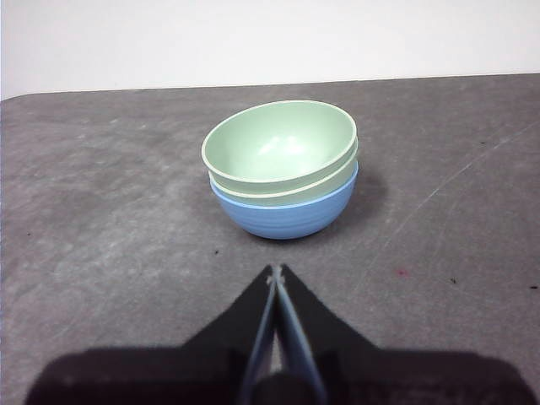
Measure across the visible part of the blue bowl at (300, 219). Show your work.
True size ≈ 10.6 cm
Edge pixels: (226, 213), (349, 197)
Apparent size = √((349 − 226)² + (213 − 197)²) = 124 px
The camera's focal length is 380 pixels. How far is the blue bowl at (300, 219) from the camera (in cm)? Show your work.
Depth = focal length × true size / apparent size = 380 × 10.6 / 124 = 32.5 cm
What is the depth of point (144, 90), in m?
0.843
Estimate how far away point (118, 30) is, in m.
0.767
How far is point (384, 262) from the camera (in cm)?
30.7
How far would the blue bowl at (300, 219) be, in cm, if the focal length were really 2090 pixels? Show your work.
Depth = focal length × true size / apparent size = 2090 × 10.6 / 124 = 178.7 cm
